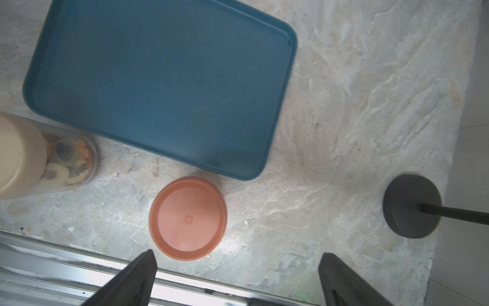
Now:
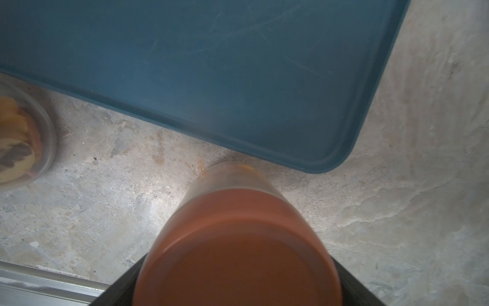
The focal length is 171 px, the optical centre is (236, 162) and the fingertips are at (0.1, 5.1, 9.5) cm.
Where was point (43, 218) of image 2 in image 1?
[79, 211]
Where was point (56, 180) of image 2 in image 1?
[92, 186]
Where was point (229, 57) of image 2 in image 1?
[196, 120]
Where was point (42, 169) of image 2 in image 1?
[88, 179]
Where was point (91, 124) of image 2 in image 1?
[118, 153]
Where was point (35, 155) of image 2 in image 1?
[89, 170]
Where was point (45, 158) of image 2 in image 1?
[91, 172]
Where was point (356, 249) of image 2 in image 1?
[278, 230]
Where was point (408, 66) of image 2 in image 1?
[292, 124]
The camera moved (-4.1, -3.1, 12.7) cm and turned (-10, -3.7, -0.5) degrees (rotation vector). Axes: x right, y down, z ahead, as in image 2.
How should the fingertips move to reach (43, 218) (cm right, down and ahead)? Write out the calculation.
In image 1: (79, 211)
Lens distortion: small
With the camera's turn undone = (79, 211) rotated by (10, 3.7, 0.5) degrees = (102, 177)
Parallax in x = 102 - 43 = 59 px
Pixels from centre = 102 - 236 = -134 px
Depth = (focal length × move right - pixels from centre × move ahead) / parallax = (171 × (-4.1) - (-134) × 12.7) / 59 = (-701.1 - (-1701.8)) / 59 = 1000.7 / 59 = 17.0 cm
Right of the camera ≈ -19.3 cm
Down from the camera ≈ 5.2 cm
Offset = (right, down, depth) - fingertips = (-19.3, 5.2, 17.0) - (0.1, 5.1, 9.5) = (-19.4, 0.1, 7.5) cm
Would the fingertips close on that exact spot? no
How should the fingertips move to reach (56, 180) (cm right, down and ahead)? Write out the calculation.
In image 1: (92, 186)
Lens distortion: small
With the camera's turn undone = (92, 186) rotated by (10, 3.7, 0.5) degrees = (111, 154)
Parallax in x = 111 - 56 = 55 px
Pixels from centre = 111 - 236 = -125 px
Depth = (focal length × move right - pixels from centre × move ahead) / parallax = (171 × (-4.1) - (-125) × 12.7) / 55 = (-701.1 - (-1587.5)) / 55 = 886.4 / 55 = 16.1 cm
Right of the camera ≈ -17.0 cm
Down from the camera ≈ 1.5 cm
Offset = (right, down, depth) - fingertips = (-17.0, 1.5, 16.1) - (0.1, 5.1, 9.5) = (-17.1, -3.6, 6.6) cm
Would the fingertips close on that exact spot? no
